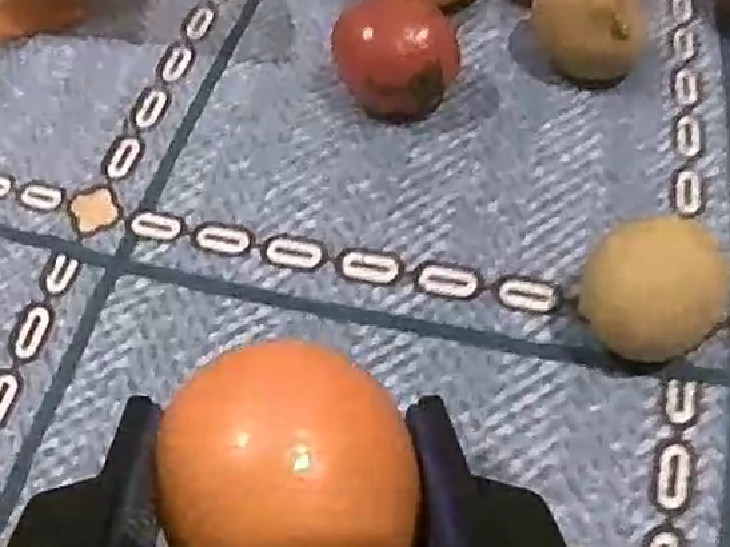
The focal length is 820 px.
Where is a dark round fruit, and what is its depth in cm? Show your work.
Location: (394, 50)
Edges: (332, 56), (461, 56)
Size in the image = 461 - 332 = 129 px
Physical size ≈ 2.8 cm
Depth = focal length · physical size / size in the image = 820 · 2.8 / 129 = 17.8 cm
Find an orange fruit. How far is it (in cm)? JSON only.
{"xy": [283, 452], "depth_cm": 9.9}
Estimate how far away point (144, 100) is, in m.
0.203
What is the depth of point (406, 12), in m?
0.174
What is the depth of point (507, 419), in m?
0.138
